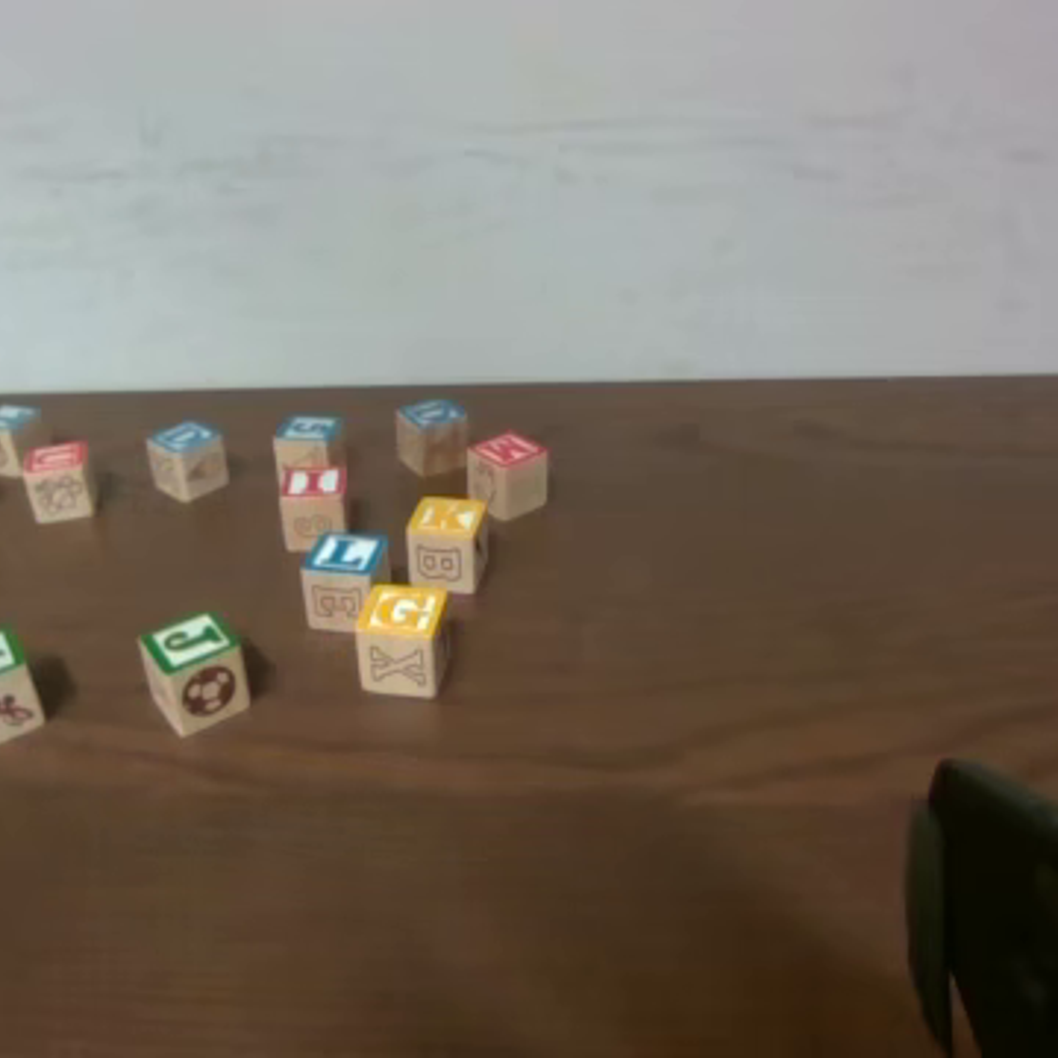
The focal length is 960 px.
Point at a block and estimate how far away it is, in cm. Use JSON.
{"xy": [192, 662], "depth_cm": 34.2}
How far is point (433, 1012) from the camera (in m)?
0.256
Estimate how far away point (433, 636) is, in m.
0.352
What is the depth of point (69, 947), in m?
0.279
